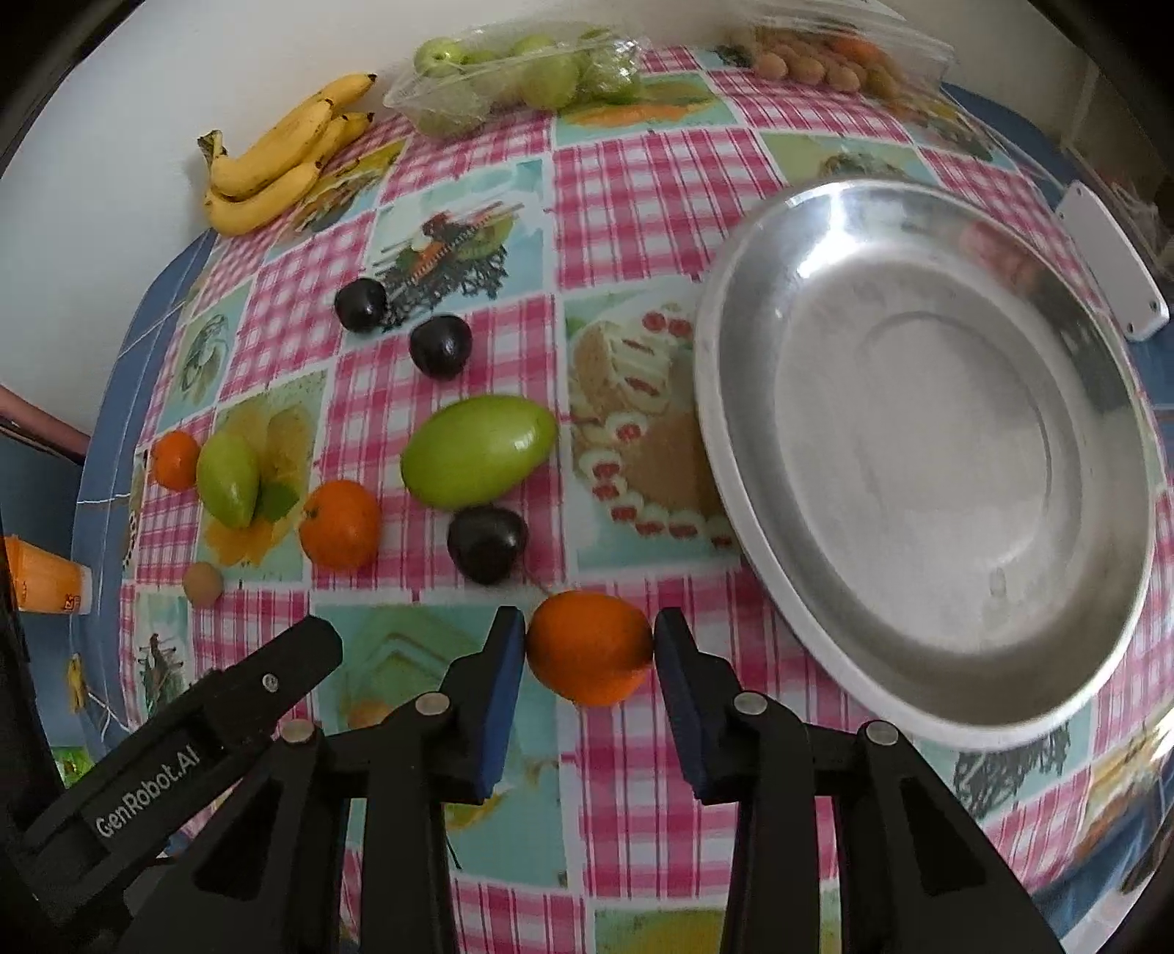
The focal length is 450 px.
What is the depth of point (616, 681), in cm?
10.4
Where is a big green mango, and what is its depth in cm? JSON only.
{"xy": [479, 450], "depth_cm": 14.2}
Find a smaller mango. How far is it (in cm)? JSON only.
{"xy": [229, 478], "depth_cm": 17.6}
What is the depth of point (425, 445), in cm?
14.6
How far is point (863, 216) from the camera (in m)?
0.143
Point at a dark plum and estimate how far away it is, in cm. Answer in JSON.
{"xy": [487, 543], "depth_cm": 14.6}
